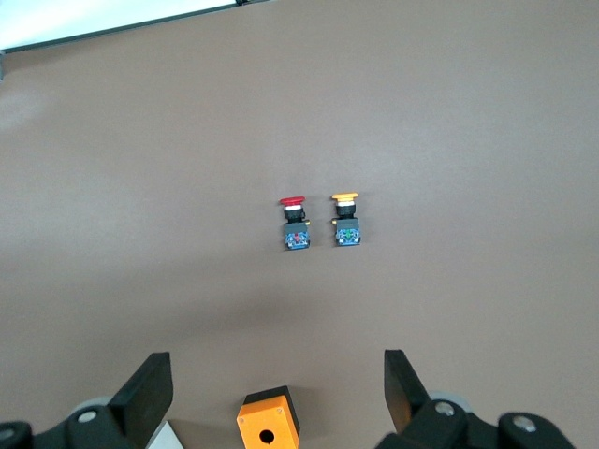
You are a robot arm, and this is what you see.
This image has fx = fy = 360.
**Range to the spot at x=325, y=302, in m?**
0.567 m from the camera.

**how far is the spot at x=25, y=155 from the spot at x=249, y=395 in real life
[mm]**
My estimate is 535 mm.

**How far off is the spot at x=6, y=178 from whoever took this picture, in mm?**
Depth: 591 mm.

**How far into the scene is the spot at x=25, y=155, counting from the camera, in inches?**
Roughly 23.1 in from the viewpoint.

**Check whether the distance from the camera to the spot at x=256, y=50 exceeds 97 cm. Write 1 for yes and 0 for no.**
0

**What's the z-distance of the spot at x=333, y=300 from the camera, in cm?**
Looks like 56.6 cm.

